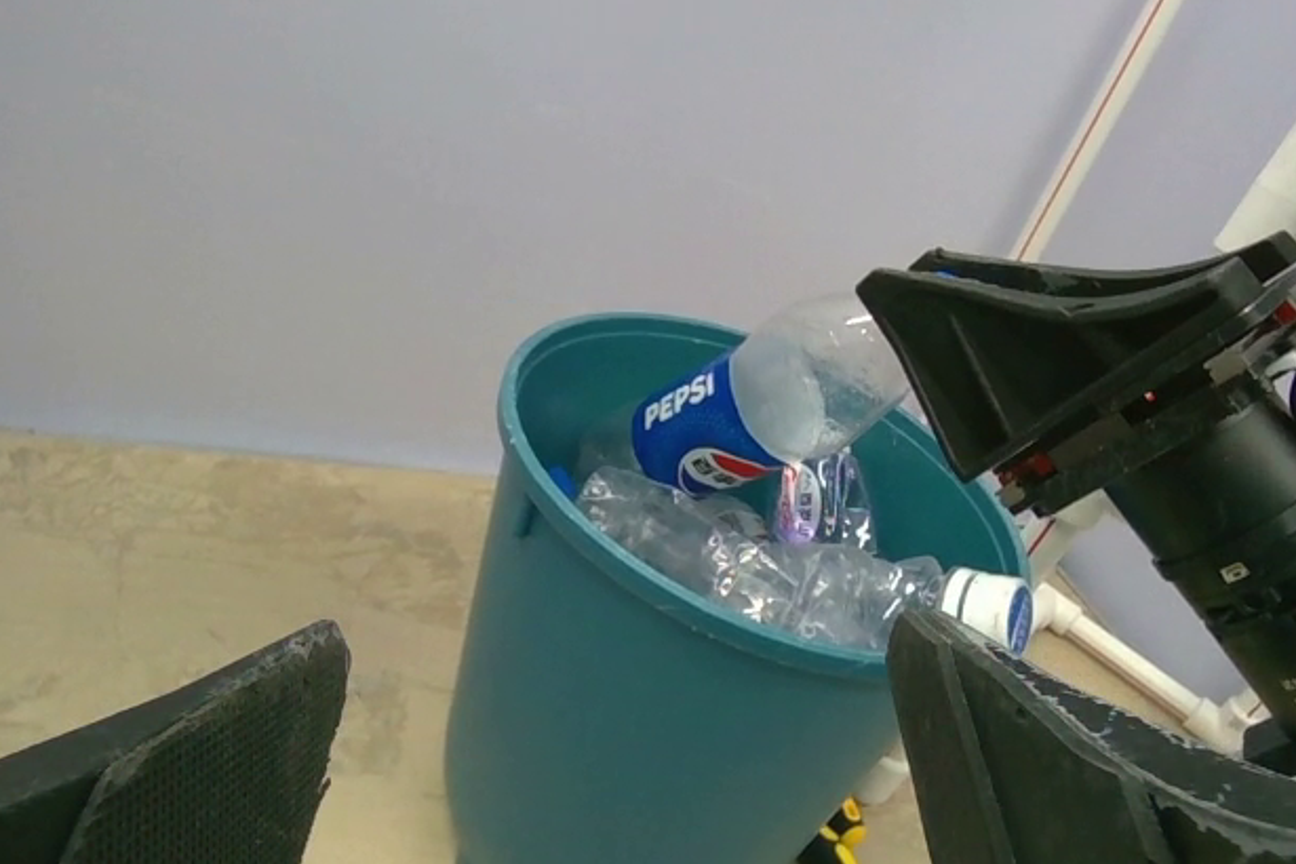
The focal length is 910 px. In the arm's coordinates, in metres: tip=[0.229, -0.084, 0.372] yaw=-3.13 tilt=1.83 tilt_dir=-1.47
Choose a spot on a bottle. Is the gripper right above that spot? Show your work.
Bottle: at (751, 403)
Going straight down, the gripper lands: below the image
Gap right in the image ≈ 0.060 m
Gap up in the image ≈ 0.221 m
Image right, in the arm's axes = (cos(yaw), sin(yaw)) = (cos(-3.13), sin(-3.13)) = (-1.000, -0.012)
Image up, in the arm's axes = (-sin(yaw), cos(yaw)) = (0.012, -1.000)
Move = gap right · image right + gap up · image up = 0.060 · (-1.000, -0.012) + 0.221 · (0.012, -1.000) = (-0.057, -0.222) m
Target = tip + move = (0.229, -0.084) + (-0.057, -0.222) = (0.172, -0.306) m
Distance to move = √((-0.057)² + (-0.222)²) = 0.229 m
Lined up (within 0.02 m)? 0.229 ≥ 0.02, so no
